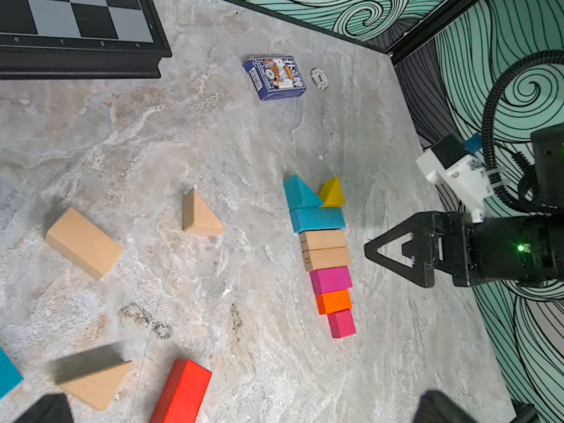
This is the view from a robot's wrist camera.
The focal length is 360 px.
The off-center distance of the red block from the gripper centerline is 0.05m to the left.
